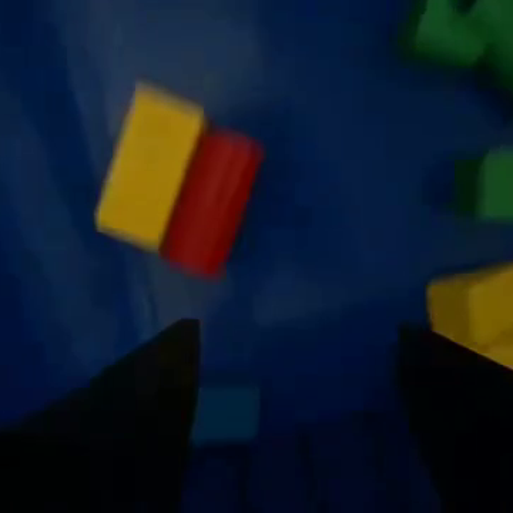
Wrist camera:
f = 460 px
### From the camera's viewpoint, should the long green block @ [441, 37] be moved right or left to close the sideways gap to the yellow block @ [166, 121]?
Left.

### Looking from the camera, where would a wedge on the long green block @ [441, 37] stop it from drifting sideways into the red block @ [213, 200], right or left?
Left.

### Suppose a haze effect is added that grows stronger toward the top of the picture; which of the yellow block @ [166, 121] or the red block @ [213, 200] looks hazier?
The yellow block.

